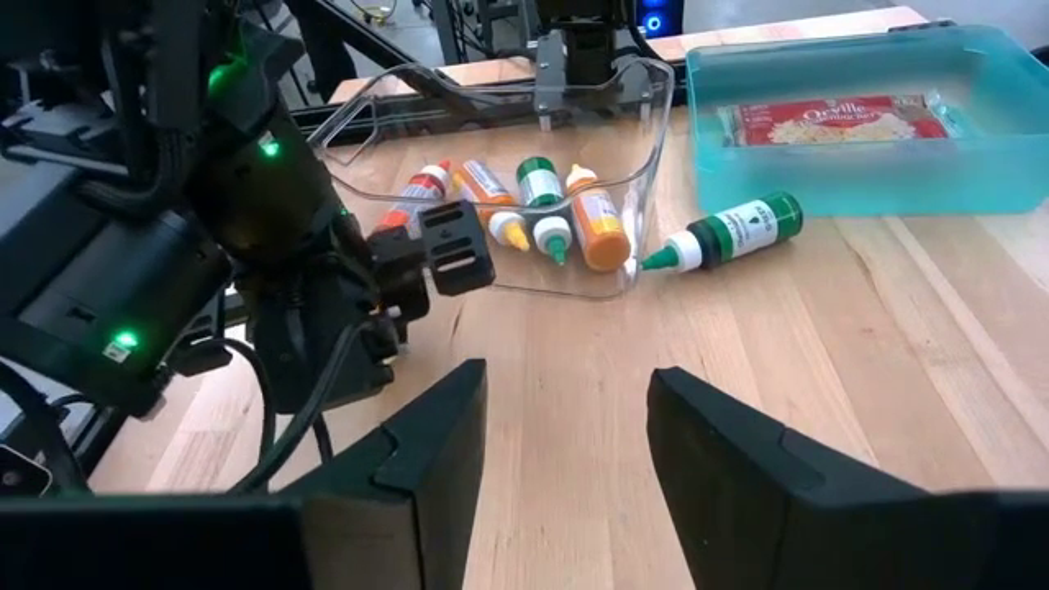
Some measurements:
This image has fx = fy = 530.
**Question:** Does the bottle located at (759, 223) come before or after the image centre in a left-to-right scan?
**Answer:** after

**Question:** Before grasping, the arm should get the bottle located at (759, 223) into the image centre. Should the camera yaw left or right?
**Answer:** right

